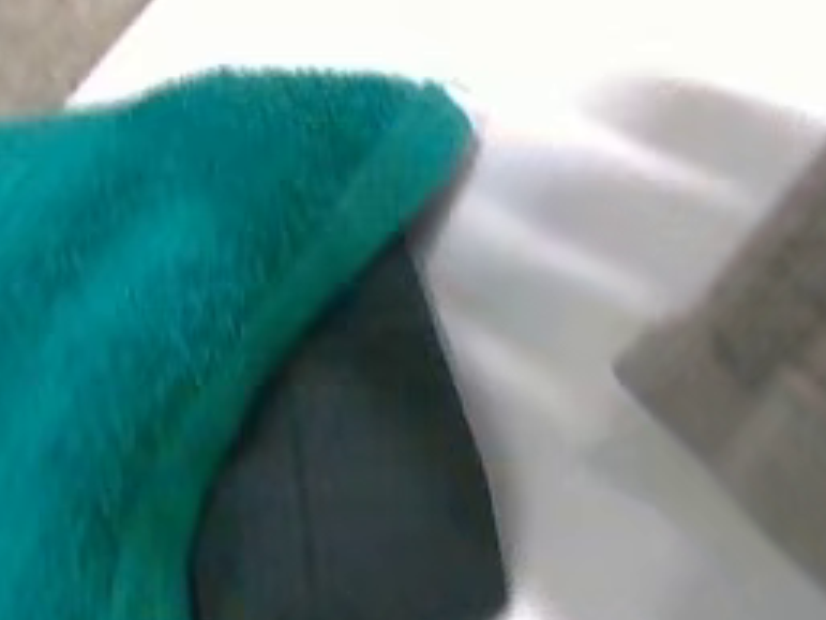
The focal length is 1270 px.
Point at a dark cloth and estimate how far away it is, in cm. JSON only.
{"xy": [339, 515], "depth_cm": 20.4}
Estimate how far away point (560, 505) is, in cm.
20.5
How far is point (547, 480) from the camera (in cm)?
21.0
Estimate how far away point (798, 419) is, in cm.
18.5
